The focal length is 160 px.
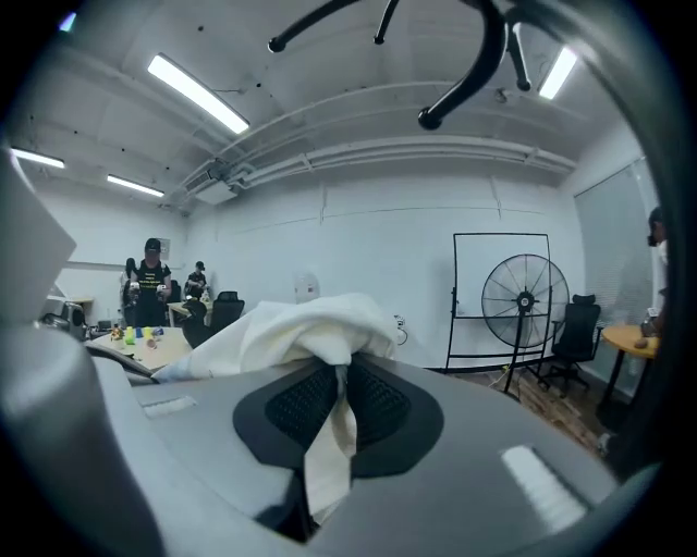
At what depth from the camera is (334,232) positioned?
2.208 meters

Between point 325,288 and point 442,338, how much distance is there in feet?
5.378

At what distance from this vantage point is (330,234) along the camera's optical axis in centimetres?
222.7

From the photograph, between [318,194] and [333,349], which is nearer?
[333,349]

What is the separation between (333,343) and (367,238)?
2070 millimetres

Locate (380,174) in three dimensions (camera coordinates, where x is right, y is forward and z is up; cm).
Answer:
(47.5, 206.0, 137.8)

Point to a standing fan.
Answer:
[525, 301]

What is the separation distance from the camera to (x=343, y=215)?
7.173ft

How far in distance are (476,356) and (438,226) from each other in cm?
155.2

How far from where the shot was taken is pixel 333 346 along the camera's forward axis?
0.274 ft

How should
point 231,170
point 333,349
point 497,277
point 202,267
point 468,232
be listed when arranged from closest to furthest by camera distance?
point 333,349, point 497,277, point 468,232, point 231,170, point 202,267

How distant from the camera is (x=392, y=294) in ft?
6.430

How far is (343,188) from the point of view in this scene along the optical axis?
2.206 m

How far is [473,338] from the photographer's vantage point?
160.7cm

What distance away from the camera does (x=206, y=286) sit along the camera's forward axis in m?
2.855

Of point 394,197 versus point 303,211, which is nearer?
point 394,197

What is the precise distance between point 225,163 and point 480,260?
3.841 metres

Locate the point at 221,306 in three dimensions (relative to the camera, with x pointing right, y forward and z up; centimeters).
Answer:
(-180.9, 202.4, -47.7)
